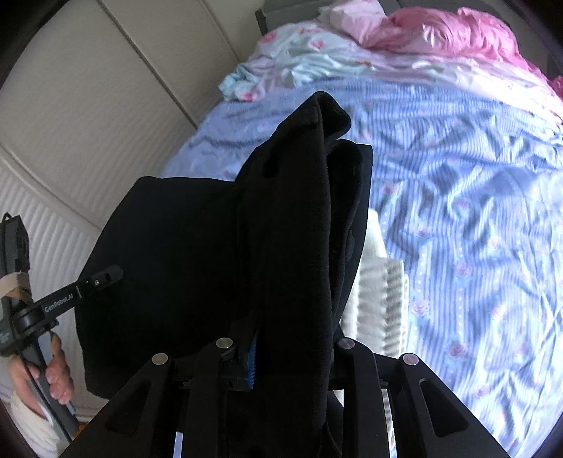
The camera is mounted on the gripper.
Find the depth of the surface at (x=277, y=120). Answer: about 0.369 m
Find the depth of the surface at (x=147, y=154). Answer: about 0.903 m
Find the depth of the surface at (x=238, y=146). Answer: about 0.369 m
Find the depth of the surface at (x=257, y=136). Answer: about 0.361 m
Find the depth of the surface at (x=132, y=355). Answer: about 0.134 m
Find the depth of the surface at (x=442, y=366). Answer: about 0.141 m
